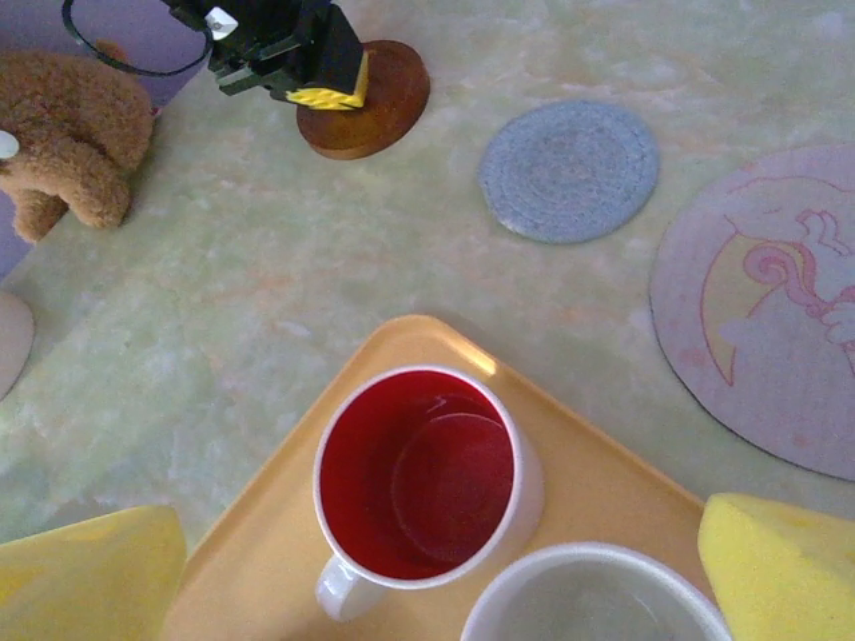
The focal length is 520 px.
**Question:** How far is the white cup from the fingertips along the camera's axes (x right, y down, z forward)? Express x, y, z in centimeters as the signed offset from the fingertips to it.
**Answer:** (-0.5, 4.7, 17.6)

